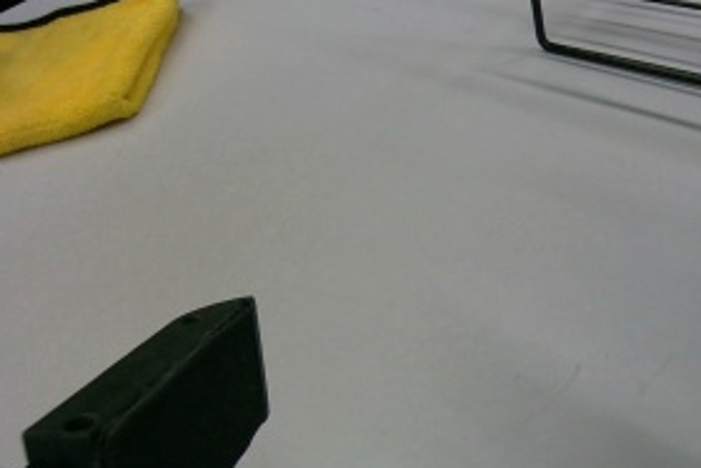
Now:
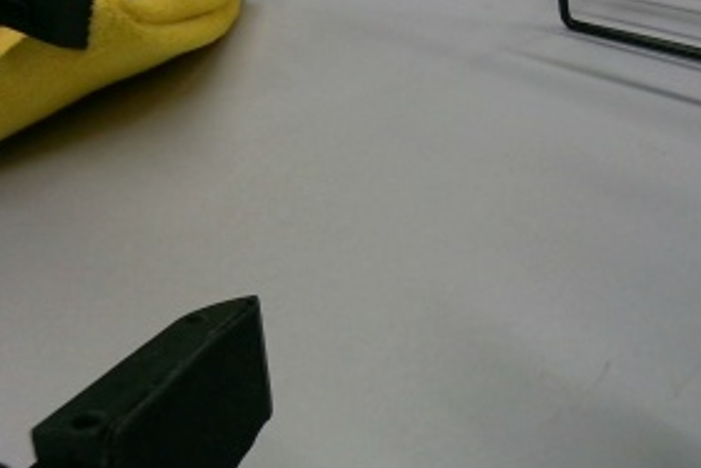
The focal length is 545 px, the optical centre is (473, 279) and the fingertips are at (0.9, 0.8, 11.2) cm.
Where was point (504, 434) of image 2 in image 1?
[483, 434]
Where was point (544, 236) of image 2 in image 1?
[520, 245]
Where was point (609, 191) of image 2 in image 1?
[583, 203]
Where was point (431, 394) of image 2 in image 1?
[413, 397]
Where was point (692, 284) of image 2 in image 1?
[660, 289]
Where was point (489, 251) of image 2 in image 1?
[467, 260]
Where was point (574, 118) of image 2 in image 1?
[550, 135]
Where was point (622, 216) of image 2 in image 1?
[595, 226]
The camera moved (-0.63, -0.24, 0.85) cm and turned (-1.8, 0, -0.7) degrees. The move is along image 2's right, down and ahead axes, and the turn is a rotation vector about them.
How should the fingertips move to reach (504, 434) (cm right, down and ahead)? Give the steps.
Match in image 1: (483, 434)
Lens distortion: small
Corrected for the turn = (483, 434) rotated by (1.8, 0, 0.7) degrees = (481, 416)
Disparity in x = 481 - 504 = -23 px
Pixels from centre = 481 - 473 = 8 px
Depth = (focal length · move right - pixels from centre · move ahead) / disparity = (545 · (-0.63) - 8 · 0.85) / (-23) = (-343.35 - 6.8) / (-23) = -350.15 / (-23) = 15.2 cm
Right of the camera = (x - centre x) · depth / focal length = (504 - 473) · 15.2 / 545 = 0.9 cm
Down from the camera = (y - centre y) · depth / focal length = (434 - 279) · 15.2 / 545 = 4.3 cm
Offset = (right, down, depth) - fingertips = (0.9, 4.3, 15.2) - (0.9, 0.8, 11.2) = (0.0, 3.5, 4.0) cm
If I closed now, would that point be between the fingertips? no
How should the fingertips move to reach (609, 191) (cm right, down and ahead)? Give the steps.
Match in image 1: (583, 203)
Lens distortion: small
Corrected for the turn = (583, 203) rotated by (1.8, 0, 0.7) degrees = (585, 187)
Disparity in x = 585 - 609 = -24 px
Pixels from centre = 585 - 473 = 112 px
Depth = (focal length · move right - pixels from centre · move ahead) / disparity = (545 · (-0.63) - 112 · 0.85) / (-24) = (-343.35 - 95.2) / (-24) = -438.55 / (-24) = 18.3 cm
Right of the camera = (x - centre x) · depth / focal length = (609 - 473) · 18.3 / 545 = 4.6 cm
Down from the camera = (y - centre y) · depth / focal length = (191 - 279) · 18.3 / 545 = -3.0 cm
Offset = (right, down, depth) - fingertips = (4.6, -3.0, 18.3) - (0.9, 0.8, 11.2) = (3.7, -3.8, 7.1) cm
If I closed now, would that point be between the fingertips? no
